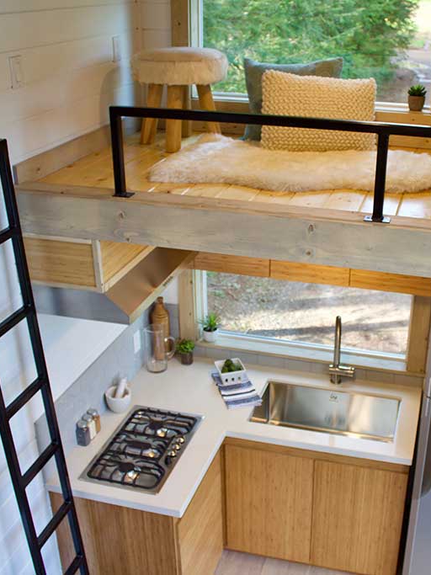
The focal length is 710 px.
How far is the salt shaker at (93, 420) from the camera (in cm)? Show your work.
Edges: (91, 408), (99, 431)
Actual size ≈ 11.7 cm
Size in the image = √((99 - 91)² + (431 - 408)²) = 24 px
Depth = focal length · actual size / size in the image = 710 · 11.7 / 24 = 346.1 cm
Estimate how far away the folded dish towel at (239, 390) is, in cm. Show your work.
Edges: (212, 372), (260, 402)
Actual size ≈ 29.6 cm
Size in the image = √((260 - 212)² + (402 - 372)²) = 57 px
Depth = focal length · actual size / size in the image = 710 · 29.6 / 57 = 368.7 cm
